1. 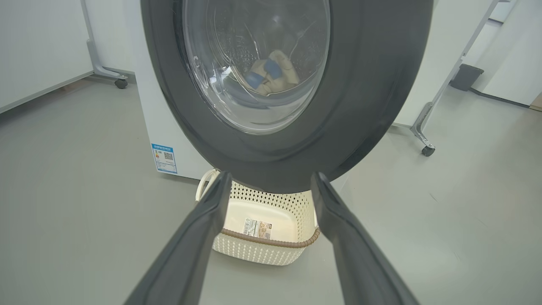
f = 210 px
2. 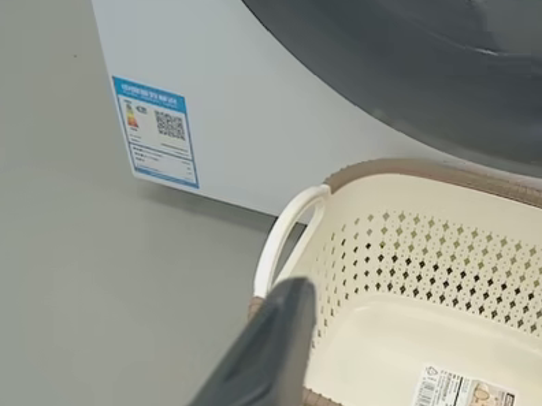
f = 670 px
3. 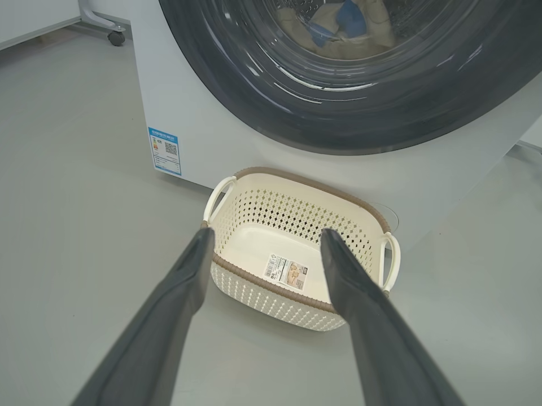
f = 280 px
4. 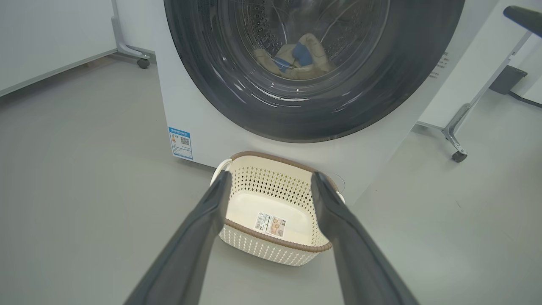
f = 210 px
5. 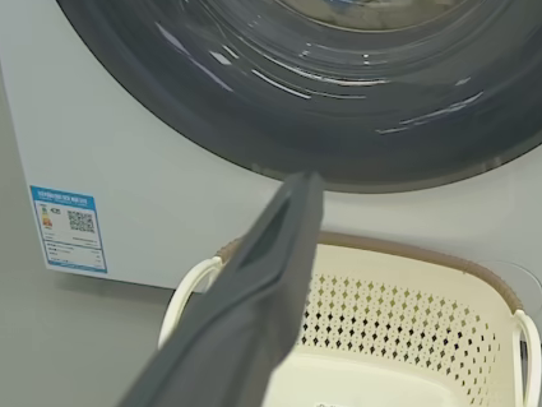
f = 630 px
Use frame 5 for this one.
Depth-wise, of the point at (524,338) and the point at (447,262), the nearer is the point at (524,338).
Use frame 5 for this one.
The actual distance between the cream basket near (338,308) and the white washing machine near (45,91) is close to 13.2 in.
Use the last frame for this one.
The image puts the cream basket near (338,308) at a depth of 25.5 in.
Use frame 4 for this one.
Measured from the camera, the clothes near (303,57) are 20.0 in away.
